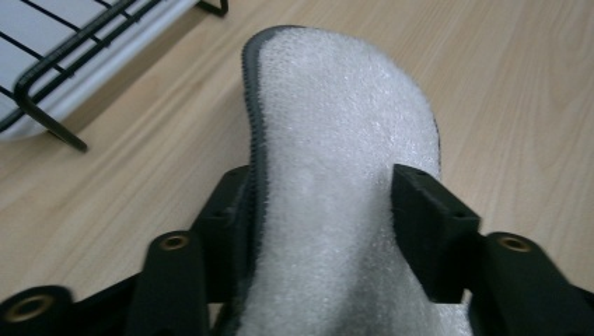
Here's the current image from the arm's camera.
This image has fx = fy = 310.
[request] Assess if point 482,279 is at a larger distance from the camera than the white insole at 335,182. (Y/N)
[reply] N
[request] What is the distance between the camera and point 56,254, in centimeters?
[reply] roughly 11.9 cm
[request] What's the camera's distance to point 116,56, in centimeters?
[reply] roughly 12.9 cm
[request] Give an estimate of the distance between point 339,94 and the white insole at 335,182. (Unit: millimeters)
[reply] roughly 37 mm
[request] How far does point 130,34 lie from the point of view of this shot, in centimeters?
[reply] roughly 13.0 cm
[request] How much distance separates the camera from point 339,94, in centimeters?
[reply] roughly 11.4 cm
